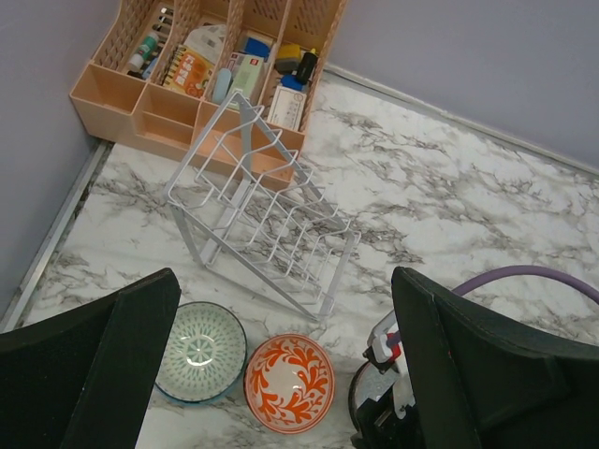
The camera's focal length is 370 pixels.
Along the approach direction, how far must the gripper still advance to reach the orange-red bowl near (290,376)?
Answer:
To be level with the orange-red bowl near (290,376), the gripper must still advance 83 mm.
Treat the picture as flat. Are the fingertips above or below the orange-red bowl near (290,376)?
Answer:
The fingertips appear above the orange-red bowl near (290,376) in the picture.
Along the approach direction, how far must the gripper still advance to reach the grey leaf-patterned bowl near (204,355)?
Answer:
To be level with the grey leaf-patterned bowl near (204,355), the gripper must still advance 100 mm.
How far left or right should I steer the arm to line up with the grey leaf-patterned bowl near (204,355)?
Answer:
Centering the tool tip on the grey leaf-patterned bowl near (204,355) calls for a sideways translation of 121 mm left.
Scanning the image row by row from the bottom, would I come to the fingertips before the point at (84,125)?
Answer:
Yes.
